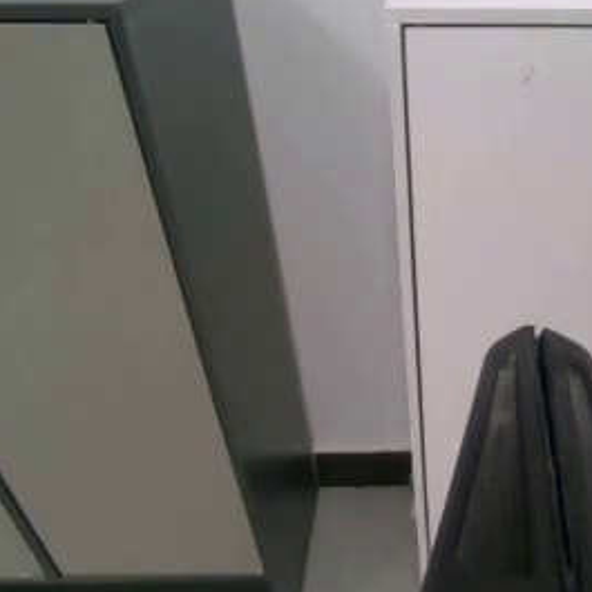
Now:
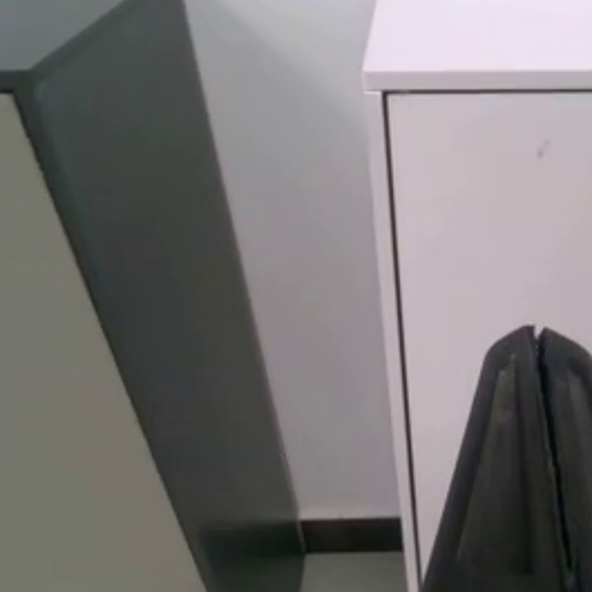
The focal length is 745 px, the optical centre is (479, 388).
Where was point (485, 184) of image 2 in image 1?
[482, 105]
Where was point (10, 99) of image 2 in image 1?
[103, 28]
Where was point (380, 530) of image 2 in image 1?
[392, 463]
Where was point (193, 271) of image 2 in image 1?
[232, 200]
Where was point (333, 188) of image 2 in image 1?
[353, 136]
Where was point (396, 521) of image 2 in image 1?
[407, 456]
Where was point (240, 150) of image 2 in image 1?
[272, 101]
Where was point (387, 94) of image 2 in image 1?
[405, 27]
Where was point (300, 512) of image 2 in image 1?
[315, 446]
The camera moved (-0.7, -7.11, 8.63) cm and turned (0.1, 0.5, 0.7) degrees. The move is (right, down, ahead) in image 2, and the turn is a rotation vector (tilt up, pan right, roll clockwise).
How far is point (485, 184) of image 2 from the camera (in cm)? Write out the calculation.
In image 1: (482, 105)
Lens distortion: small
With the camera's turn undone = (482, 105) rotated by (-0.1, -0.5, -0.7) degrees = (472, 107)
Parallax in y = 107 − 184 = -77 px
Pixels from centre = 107 − 388 = -281 px
Depth = (focal length × move down − pixels from centre × move ahead) / parallax = (745 × (-7.11) − (-281) × 8.63) / (-77) = (-5296.95 − (-2425.03)) / (-77) = -2871.92 / (-77) = 37.3 cm
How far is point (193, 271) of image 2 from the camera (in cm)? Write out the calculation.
In image 1: (232, 200)
Lens distortion: small
With the camera's turn undone = (232, 200) rotated by (-0.1, -0.5, -0.7) degrees = (223, 204)
Parallax in y = 204 − 271 = -67 px
Pixels from centre = 204 − 388 = -184 px
Depth = (focal length × move down − pixels from centre × move ahead) / parallax = (745 × (-7.11) − (-184) × 8.63) / (-67) = (-5296.95 − (-1587.92)) / (-67) = -3709.03 / (-67) = 55.4 cm
